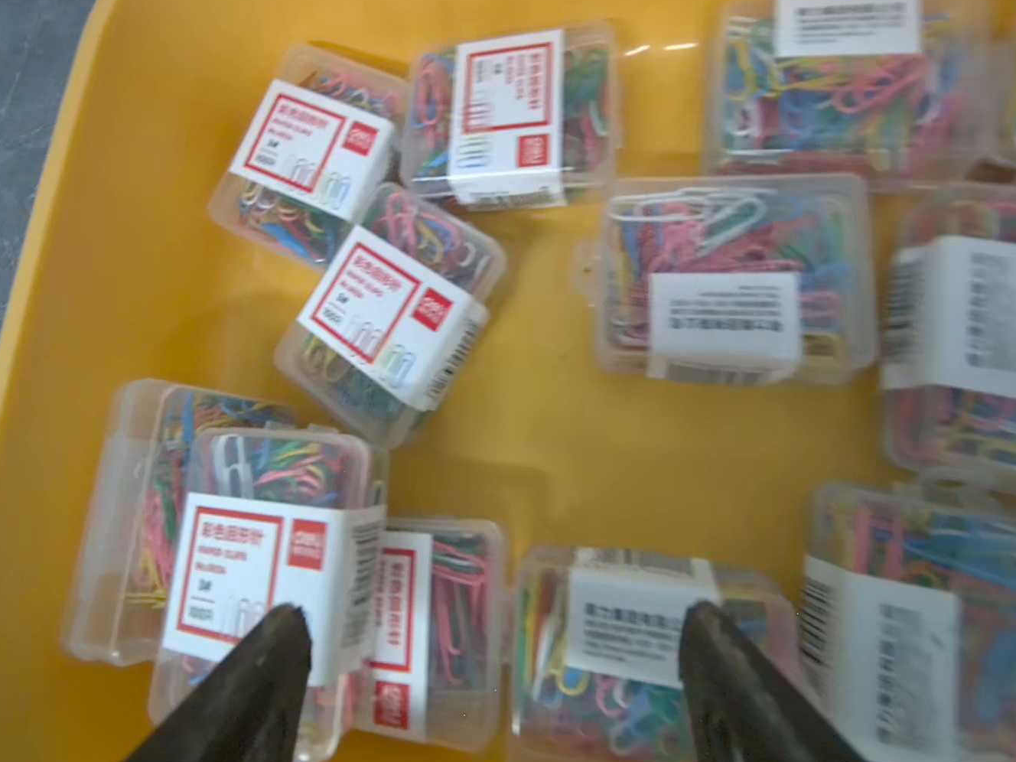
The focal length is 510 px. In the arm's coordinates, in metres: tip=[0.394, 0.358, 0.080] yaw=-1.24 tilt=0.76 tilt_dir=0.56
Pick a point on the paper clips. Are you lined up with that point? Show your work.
Paper clips: at (433, 619)
Going straight down, the gripper lands at: (531, 588)
Error right in the image ≈ -0.027 m
Error up in the image ≈ -0.008 m
Image right, in the arm's axes = (cos(yaw), sin(yaw)) = (cos(-1.24), sin(-1.24)) = (0.325, -0.946)
Image up, in the arm's axes = (-sin(yaw), cos(yaw)) = (0.946, 0.325)
Move = error right × image right + error up × image up = -0.027 × (0.325, -0.946) + (-0.008) × (0.946, 0.325) = (-0.016, 0.023) m
Goal = tip + move = (0.394, 0.358) + (-0.016, 0.023) = (0.378, 0.381) m
Length of the move = √((-0.016)² + 0.023²) = 0.028 m
Lined up (within 0.02 m)? 0.028 ≥ 0.02, so no
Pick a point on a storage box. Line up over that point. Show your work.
Storage box: at (14, 434)
Going straight down, the gripper lands at: (531, 588)
Error right in the image ≈ -0.127 m
Error up in the image ≈ 0.035 m
Image right, in the arm's axes = (cos(yaw), sin(yaw)) = (cos(-1.24), sin(-1.24)) = (0.325, -0.946)
Image up, in the arm's axes = (-sin(yaw), cos(yaw)) = (0.946, 0.325)
Move = error right × image right + error up × image up = -0.127 × (0.325, -0.946) + 0.035 × (0.946, 0.325) = (-0.008, 0.132) m
Goal = tip + move = (0.394, 0.358) + (-0.008, 0.132) = (0.386, 0.490) m
Length of the move = √((-0.008)² + 0.132²) = 0.132 m
Lined up before the move (within 0.02 m)? 0.132 ≥ 0.02, so no
